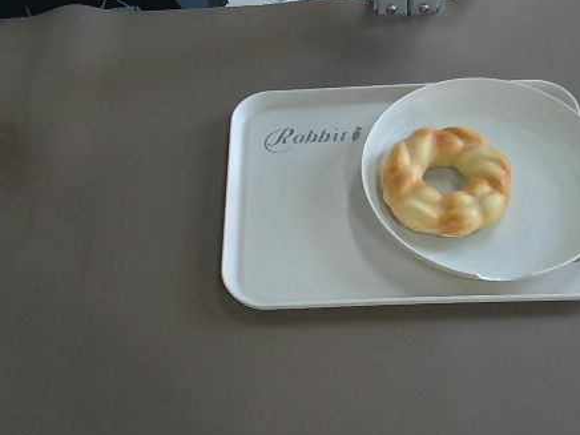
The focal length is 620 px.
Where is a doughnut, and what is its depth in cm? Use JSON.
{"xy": [472, 208], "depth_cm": 47.0}
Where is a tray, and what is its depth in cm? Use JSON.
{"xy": [306, 244], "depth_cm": 49.7}
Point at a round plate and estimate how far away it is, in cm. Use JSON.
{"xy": [564, 185], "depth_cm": 50.3}
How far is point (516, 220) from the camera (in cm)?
49.2
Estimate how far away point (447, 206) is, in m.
0.473
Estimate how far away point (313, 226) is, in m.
0.505
